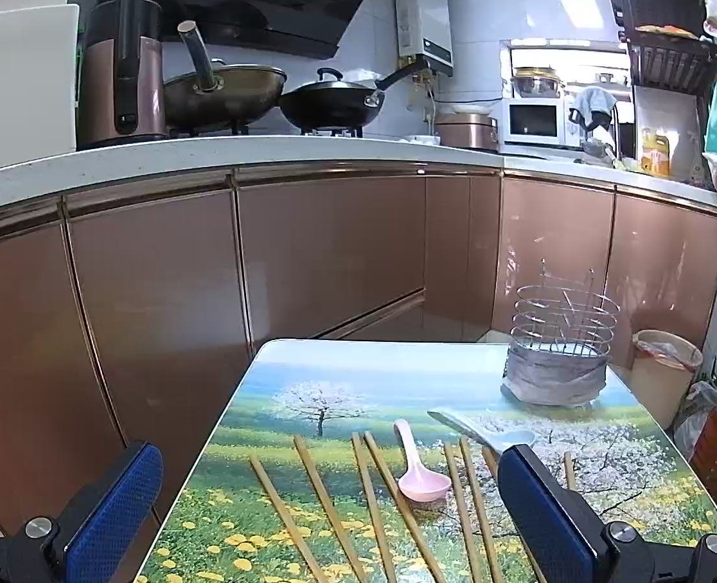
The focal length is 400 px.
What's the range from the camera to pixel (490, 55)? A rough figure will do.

69 inches

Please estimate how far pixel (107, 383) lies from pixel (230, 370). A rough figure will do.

8 inches

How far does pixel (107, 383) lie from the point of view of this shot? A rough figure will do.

18 inches

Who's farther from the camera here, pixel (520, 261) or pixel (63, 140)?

Pixel (520, 261)

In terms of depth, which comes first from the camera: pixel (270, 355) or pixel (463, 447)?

Pixel (463, 447)

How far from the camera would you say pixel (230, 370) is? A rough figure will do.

25 inches

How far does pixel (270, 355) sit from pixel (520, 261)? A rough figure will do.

46 inches

